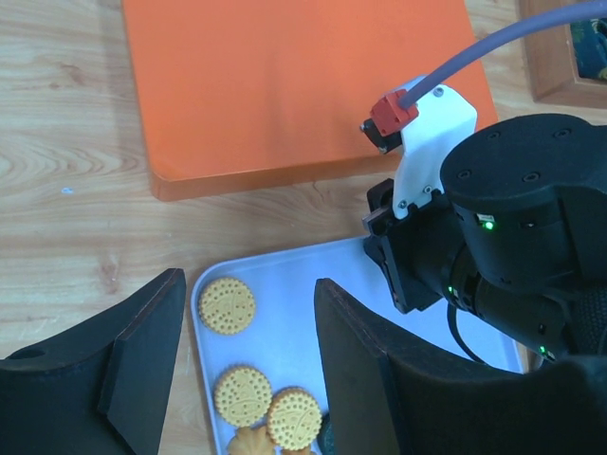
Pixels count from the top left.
Q: What's the sideways correction so the jaws line up with the tray seen at 274,346? Write numbers in words.
A: Two centimetres right.
Q: How much reach is still needed along the approach axis to get level with the tray seen at 274,346? Write numbers in words.
A: Seven centimetres.
Q: What's the distance between the gripper's fingertips and the orange box seen at 264,73? Write numbers in words.
A: Twenty-three centimetres.
